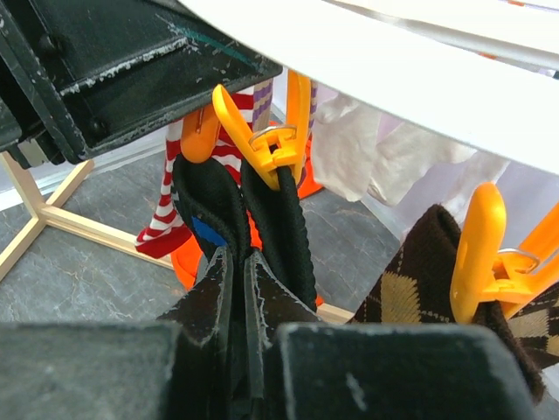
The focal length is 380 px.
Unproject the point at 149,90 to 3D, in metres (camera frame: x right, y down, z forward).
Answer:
(-0.048, -0.044, 0.137)

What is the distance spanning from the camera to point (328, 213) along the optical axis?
68.1cm

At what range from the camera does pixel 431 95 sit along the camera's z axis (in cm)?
8.8

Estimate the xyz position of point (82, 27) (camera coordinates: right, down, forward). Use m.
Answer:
(-0.067, -0.062, 0.122)

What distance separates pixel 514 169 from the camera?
0.511 metres

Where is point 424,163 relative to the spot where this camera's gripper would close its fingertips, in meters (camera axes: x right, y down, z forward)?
(0.189, -0.074, 0.324)

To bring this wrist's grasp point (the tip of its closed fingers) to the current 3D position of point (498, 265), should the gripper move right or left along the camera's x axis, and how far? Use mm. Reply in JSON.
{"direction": "right", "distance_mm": 83}

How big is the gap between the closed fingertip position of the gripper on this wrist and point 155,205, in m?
0.513

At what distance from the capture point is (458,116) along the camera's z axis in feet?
0.284

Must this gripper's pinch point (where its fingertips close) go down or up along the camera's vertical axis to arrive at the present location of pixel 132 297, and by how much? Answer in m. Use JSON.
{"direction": "down", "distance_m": 0.107}

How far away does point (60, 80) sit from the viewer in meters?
0.121

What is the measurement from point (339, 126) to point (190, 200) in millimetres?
345

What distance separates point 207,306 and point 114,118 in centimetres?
9.0

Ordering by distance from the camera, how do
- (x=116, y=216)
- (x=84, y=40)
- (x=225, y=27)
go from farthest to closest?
(x=116, y=216) → (x=84, y=40) → (x=225, y=27)

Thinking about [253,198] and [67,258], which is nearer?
[253,198]

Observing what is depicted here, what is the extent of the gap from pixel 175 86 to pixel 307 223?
532mm

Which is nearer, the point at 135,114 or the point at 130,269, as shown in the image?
the point at 135,114

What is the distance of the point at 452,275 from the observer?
14.0 cm

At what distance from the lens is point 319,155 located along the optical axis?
502 mm

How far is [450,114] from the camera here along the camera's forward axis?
0.285 ft

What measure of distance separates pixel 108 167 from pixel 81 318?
0.916 ft

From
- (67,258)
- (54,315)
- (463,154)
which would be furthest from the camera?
(67,258)

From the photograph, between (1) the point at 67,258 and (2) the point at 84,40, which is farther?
(1) the point at 67,258

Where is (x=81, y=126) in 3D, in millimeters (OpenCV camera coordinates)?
(-70, -29, 127)

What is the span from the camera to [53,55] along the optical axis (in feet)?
0.396

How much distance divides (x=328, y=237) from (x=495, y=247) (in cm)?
54.4

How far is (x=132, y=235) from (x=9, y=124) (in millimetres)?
438
